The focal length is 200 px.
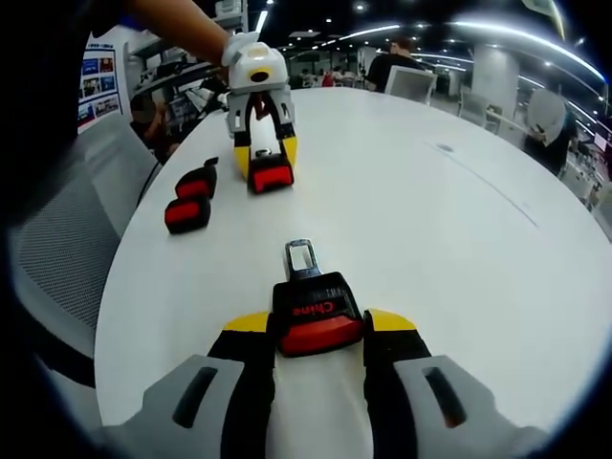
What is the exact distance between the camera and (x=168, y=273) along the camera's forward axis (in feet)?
0.51

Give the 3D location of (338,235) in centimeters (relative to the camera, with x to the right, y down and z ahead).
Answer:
(2.3, 0.8, 18.3)

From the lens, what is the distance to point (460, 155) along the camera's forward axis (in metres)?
0.34

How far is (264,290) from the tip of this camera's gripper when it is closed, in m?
0.05

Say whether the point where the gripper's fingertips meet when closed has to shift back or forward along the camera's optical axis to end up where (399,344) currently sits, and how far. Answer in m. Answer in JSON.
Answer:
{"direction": "back", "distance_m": 0.055}

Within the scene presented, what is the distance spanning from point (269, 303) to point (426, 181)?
25.8 cm

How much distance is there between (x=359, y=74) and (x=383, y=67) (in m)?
4.34

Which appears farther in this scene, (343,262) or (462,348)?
(343,262)

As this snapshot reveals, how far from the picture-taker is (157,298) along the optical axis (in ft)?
0.44

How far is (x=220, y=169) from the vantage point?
31.1cm

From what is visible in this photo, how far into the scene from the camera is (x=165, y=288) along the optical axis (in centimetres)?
14.2

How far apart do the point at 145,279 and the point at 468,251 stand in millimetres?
324

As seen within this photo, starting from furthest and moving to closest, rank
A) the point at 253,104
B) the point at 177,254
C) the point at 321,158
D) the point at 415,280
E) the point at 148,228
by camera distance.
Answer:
the point at 321,158 → the point at 253,104 → the point at 148,228 → the point at 177,254 → the point at 415,280

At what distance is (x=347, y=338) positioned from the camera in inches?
3.85

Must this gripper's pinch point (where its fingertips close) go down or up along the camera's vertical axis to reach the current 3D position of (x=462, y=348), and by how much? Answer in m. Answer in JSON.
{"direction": "down", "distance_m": 0.023}

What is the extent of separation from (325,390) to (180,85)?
3.52 meters

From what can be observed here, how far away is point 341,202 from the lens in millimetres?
221

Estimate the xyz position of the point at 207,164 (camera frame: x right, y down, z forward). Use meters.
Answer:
(-0.191, -0.112, 0.320)

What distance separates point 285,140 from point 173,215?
6.71 inches

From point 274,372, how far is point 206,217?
0.534 feet

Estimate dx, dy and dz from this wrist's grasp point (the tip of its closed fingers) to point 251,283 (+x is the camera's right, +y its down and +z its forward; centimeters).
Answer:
(-5.2, -1.8, 2.4)

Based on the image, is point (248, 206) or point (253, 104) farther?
point (253, 104)

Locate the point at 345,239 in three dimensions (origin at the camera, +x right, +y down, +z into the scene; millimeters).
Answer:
(29, 11, 180)

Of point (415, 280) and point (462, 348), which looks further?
point (415, 280)

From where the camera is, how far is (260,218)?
207 mm

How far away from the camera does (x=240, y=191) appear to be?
0.826ft

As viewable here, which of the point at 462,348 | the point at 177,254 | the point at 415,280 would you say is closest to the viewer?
the point at 462,348
